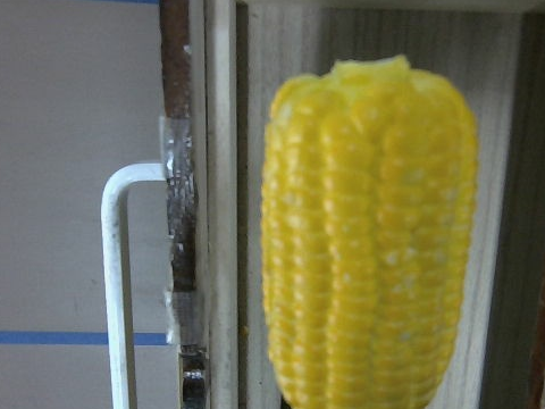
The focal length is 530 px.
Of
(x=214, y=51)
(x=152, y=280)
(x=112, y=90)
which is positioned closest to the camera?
(x=214, y=51)

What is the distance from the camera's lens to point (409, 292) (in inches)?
4.26

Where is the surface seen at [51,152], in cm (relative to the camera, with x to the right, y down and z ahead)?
(-14.7, -3.4, 36.2)

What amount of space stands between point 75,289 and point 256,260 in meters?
0.214

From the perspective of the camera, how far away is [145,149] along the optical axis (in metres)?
0.363

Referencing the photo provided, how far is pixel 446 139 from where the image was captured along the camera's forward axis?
0.336ft

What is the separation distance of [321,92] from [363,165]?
1.8 cm

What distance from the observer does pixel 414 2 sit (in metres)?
0.209

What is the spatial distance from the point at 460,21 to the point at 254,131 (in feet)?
0.325

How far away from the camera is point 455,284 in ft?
0.371

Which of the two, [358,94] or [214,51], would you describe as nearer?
[358,94]

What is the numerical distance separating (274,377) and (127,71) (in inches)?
8.94

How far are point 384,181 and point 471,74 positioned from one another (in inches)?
5.93

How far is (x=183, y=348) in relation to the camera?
0.647 ft

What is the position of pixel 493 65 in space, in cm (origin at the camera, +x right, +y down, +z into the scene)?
(9.7, -6.1, 22.5)

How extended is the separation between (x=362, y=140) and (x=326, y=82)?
0.017 m

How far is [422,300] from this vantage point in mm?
110

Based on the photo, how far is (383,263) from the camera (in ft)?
0.347

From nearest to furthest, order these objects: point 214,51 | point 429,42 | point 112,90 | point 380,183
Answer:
point 380,183 < point 214,51 < point 429,42 < point 112,90

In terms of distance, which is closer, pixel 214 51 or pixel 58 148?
pixel 214 51

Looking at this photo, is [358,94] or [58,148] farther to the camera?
[58,148]

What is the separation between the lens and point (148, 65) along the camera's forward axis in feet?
1.160

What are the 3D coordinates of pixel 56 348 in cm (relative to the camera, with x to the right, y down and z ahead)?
(-15.7, 10.4, 38.9)
